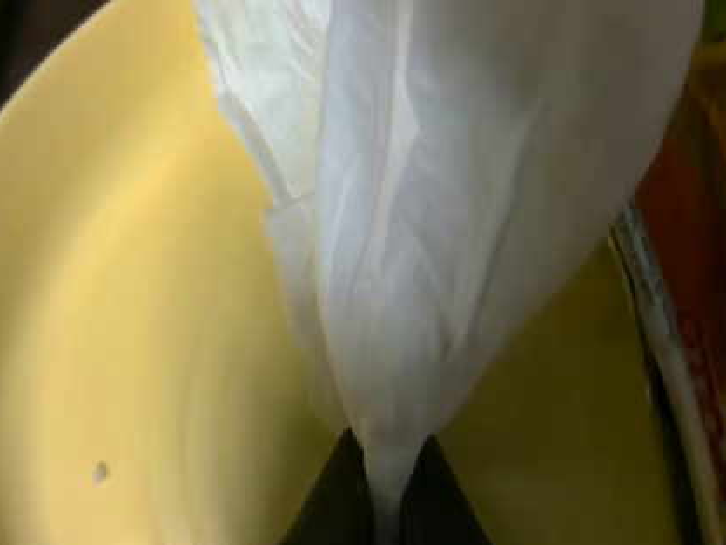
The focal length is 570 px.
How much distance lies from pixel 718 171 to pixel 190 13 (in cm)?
9.3

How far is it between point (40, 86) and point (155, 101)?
1.8 centimetres

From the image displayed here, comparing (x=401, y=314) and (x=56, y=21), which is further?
(x=56, y=21)

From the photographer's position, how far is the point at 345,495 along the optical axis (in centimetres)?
6.9

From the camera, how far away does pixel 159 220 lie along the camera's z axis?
0.103 metres

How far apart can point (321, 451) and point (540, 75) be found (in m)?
0.073

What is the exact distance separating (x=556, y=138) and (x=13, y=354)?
0.323 feet

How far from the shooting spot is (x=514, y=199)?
0.285 ft

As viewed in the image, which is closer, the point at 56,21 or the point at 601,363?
the point at 601,363

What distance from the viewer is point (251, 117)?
0.100 metres

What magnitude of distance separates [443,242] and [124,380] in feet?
0.206

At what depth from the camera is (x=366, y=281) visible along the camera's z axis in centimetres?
8.8

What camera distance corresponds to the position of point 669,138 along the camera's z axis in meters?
0.095

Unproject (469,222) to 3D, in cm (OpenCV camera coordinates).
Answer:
(1.6, -0.8, 8.6)

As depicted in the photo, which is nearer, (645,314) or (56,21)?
(645,314)

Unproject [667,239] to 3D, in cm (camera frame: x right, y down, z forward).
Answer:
(5.2, -0.6, 9.4)

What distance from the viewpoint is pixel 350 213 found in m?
0.089

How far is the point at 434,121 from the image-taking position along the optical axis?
0.085m

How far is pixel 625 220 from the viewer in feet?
0.311

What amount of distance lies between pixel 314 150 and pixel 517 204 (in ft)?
0.115

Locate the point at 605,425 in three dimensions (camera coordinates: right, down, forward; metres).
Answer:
(0.043, 0.027, 0.099)
